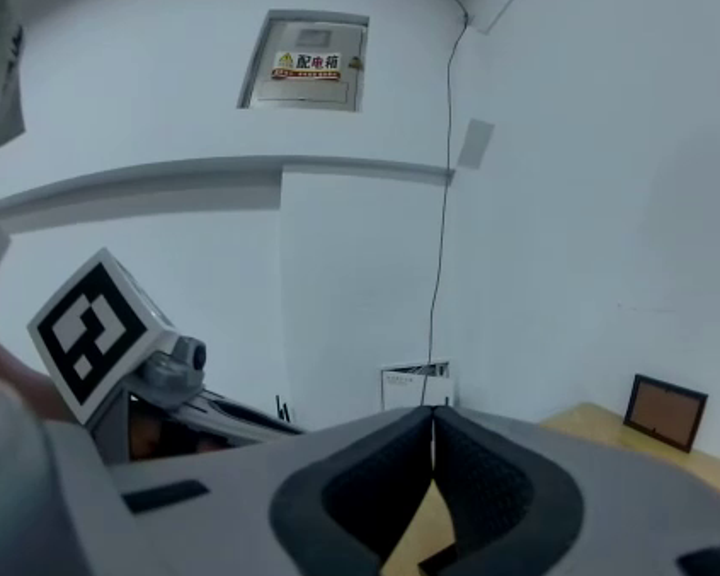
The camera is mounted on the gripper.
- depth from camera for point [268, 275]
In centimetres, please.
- 100.7 centimeters
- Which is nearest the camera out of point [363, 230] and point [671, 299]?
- Point [671, 299]
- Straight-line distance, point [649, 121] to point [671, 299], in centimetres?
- 35.3 centimeters
